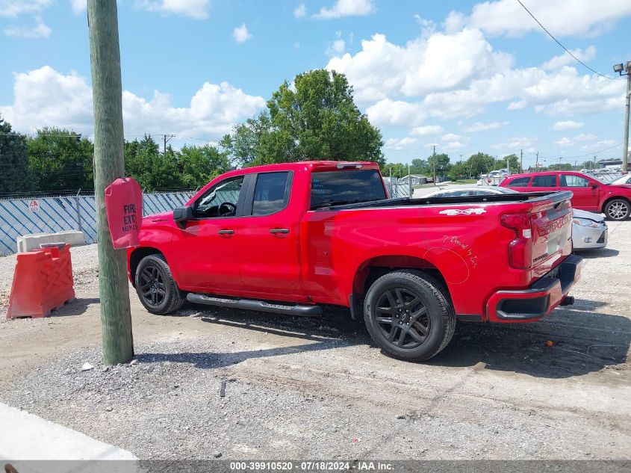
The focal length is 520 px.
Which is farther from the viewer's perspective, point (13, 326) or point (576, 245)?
point (576, 245)

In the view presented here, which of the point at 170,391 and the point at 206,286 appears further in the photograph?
the point at 206,286

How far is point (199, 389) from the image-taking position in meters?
4.48

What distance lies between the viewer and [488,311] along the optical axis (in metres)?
4.39

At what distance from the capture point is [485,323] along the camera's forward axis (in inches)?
238

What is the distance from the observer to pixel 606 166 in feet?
239

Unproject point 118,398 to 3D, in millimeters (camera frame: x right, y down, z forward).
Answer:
(-1669, 1372, 4363)

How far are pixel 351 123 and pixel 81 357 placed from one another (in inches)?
1517

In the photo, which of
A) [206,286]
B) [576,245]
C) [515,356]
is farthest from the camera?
[576,245]

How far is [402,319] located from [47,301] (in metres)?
5.43

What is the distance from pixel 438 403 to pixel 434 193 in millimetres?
8482

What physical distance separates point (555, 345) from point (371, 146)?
1592 inches

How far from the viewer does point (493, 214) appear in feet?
13.9

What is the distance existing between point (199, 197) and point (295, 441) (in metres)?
3.76

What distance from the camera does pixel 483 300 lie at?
174 inches

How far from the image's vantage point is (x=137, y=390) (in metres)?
4.50

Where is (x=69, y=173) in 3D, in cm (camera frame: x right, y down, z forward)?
(-2555, -652, 5359)

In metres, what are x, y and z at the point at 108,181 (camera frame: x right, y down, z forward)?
(-1.87, -0.49, 4.67)

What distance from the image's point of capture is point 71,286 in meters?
8.39

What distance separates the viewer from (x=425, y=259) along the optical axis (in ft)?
15.3

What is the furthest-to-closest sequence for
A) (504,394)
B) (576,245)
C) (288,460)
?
(576,245) > (504,394) > (288,460)

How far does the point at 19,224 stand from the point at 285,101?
28.8 metres

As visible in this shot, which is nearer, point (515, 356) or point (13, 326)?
point (515, 356)
